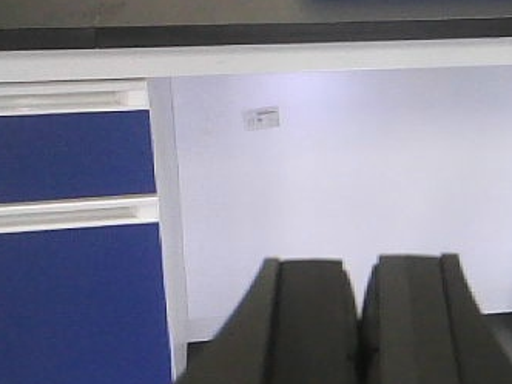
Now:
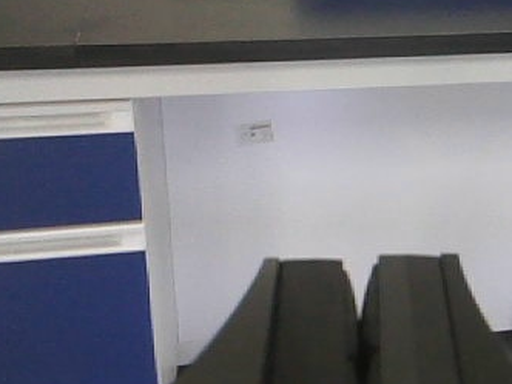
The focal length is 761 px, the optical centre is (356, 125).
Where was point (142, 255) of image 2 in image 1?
[156, 226]
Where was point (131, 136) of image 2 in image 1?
[146, 113]
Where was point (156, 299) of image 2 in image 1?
[168, 272]
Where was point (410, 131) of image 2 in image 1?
[411, 118]
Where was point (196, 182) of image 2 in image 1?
[205, 166]
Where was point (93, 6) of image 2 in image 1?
out of view
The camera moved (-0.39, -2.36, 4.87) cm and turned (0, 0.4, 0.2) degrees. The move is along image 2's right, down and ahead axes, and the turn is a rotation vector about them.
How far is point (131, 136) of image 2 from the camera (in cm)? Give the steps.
Same point in image 1: (146, 113)
Lens distortion: small
With the camera's turn undone = (146, 113) rotated by (0, -0.4, -0.2) degrees = (140, 114)
Parallax in y = 114 − 136 = -22 px
Pixels from centre = 114 − 125 = -11 px
Depth = (focal length × move down − pixels from centre × move ahead) ÷ parallax = (761 × (-2.36) − (-11) × 4.87) ÷ (-22) = (-1795.96 − (-53.57)) ÷ (-22) = -1742.39 ÷ (-22) = 79.2 cm
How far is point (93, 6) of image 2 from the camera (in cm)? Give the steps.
Same point in image 1: out of view, so can't triangulate
Depth ≈ 83.6 cm
